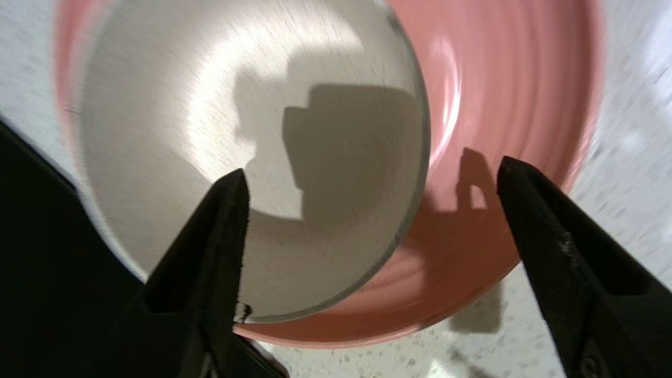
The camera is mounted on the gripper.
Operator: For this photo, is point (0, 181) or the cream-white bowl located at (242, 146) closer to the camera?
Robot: the cream-white bowl located at (242, 146)
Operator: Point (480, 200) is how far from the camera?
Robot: 0.162 m
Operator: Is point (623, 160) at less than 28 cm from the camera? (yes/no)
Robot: yes
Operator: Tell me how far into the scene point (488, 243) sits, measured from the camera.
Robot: 0.157 m
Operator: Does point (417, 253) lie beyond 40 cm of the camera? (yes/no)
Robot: no
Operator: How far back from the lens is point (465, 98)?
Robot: 0.158 m
